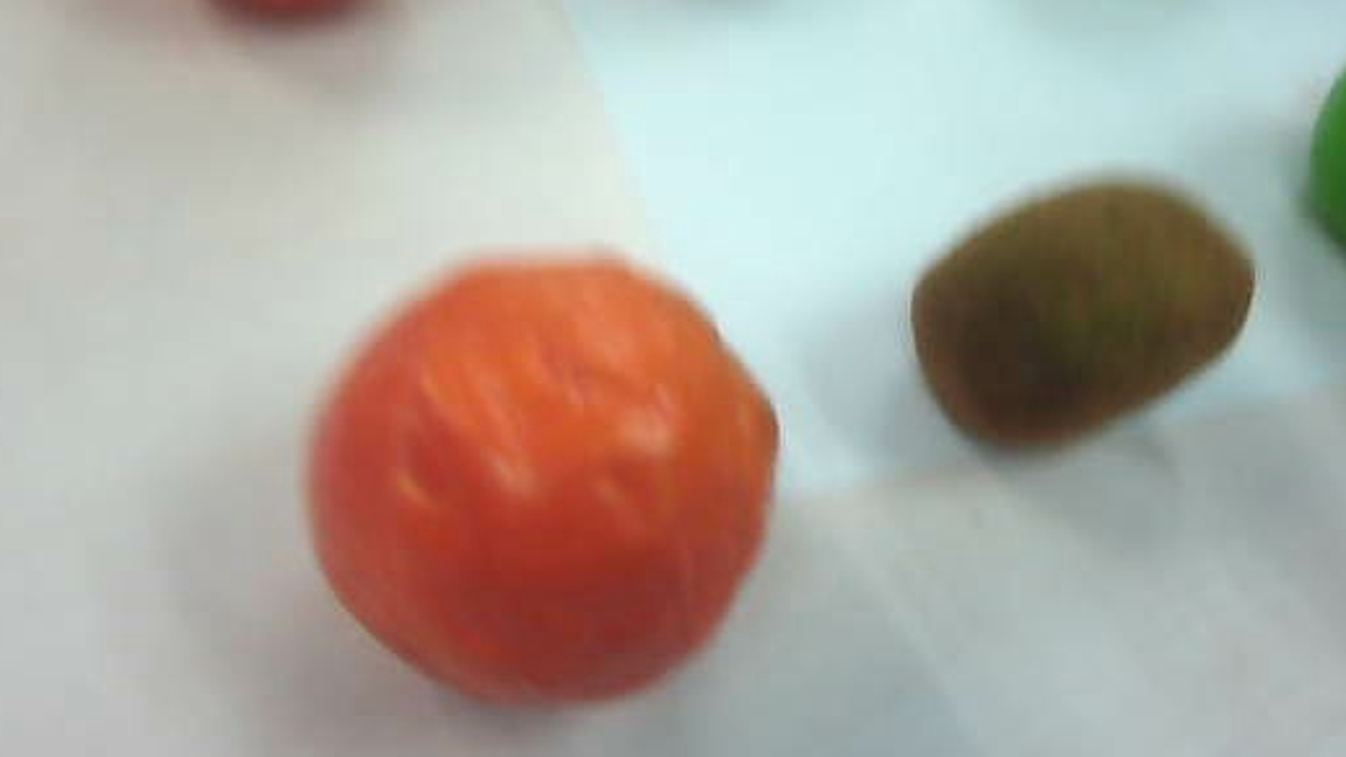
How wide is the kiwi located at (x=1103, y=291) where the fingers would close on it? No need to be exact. About 5 cm.
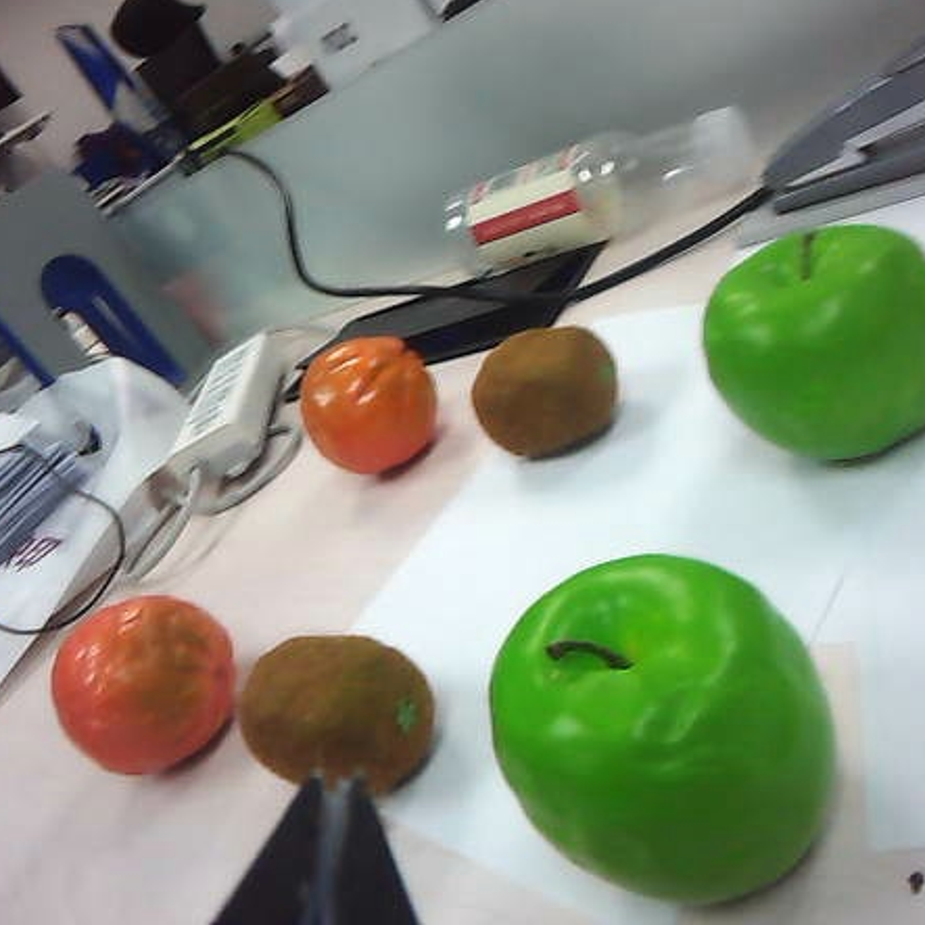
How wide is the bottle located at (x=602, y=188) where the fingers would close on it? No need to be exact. About 6 cm.
